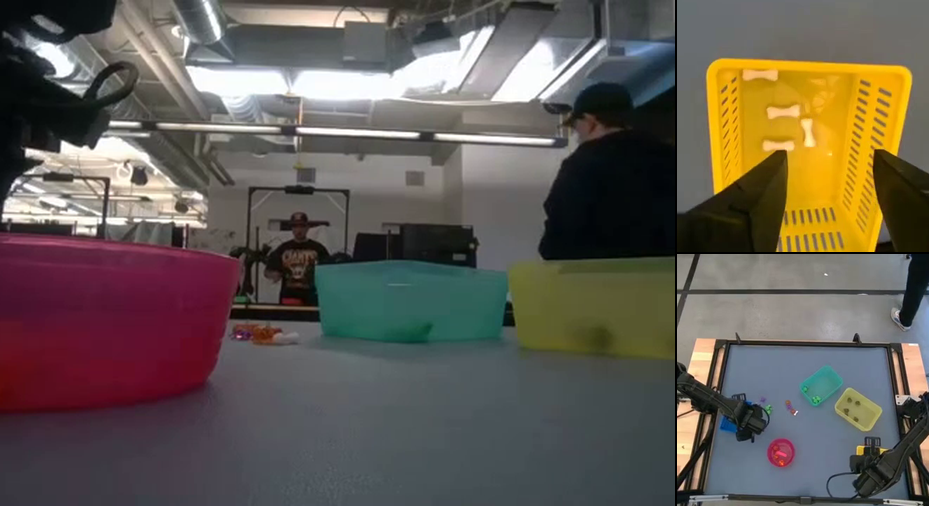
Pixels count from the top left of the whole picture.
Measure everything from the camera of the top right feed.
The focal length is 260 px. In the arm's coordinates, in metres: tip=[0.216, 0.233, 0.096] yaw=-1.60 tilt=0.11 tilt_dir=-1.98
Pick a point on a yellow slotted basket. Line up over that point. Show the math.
Yellow slotted basket: pixel (806, 119)
Spot straight below the gripper: (809, 92)
Error right in the picture ~ -0.002 m
Error up in the picture ~ -0.021 m
Picture right, in the arm's axes = (cos(yaw), sin(yaw)) = (cos(-1.60), sin(-1.60)) = (-0.029, -1.000)
Picture up, in the arm's axes = (-sin(yaw), cos(yaw)) = (1.000, -0.029)
Move = error right * picture right + error up * picture up = -0.002 * (-0.029, -1.000) + (-0.021) * (1.000, -0.029) = (-0.021, 0.003) m
New position = tip + move = (0.216, 0.233) + (-0.021, 0.003) = (0.195, 0.236) m
Length of the move = sqrt((-0.021)**2 + 0.003**2) = 0.021 m
Lined up before moving (within 0.02 m)? 0.021 >= 0.02, so no
